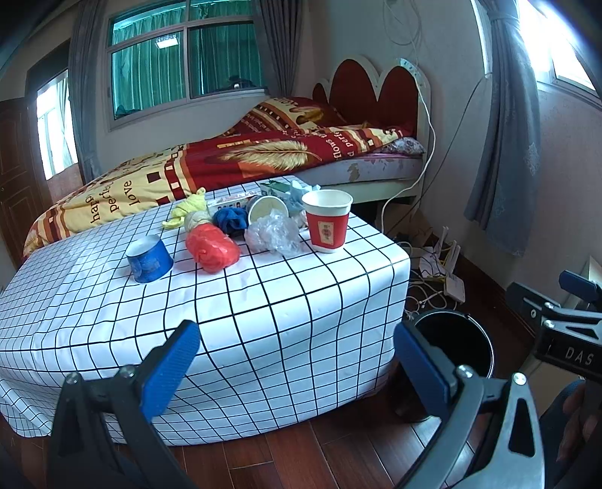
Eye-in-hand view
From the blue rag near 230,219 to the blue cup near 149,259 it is 15 cm.
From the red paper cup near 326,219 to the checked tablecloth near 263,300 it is 14 cm.
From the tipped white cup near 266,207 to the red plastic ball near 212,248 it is 12 cm.
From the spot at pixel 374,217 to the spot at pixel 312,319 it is 98 cm.
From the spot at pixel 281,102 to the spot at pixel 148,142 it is 126 cm.
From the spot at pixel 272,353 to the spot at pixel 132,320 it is 20 cm.
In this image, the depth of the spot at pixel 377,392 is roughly 49 cm.
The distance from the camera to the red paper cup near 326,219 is 31 cm.
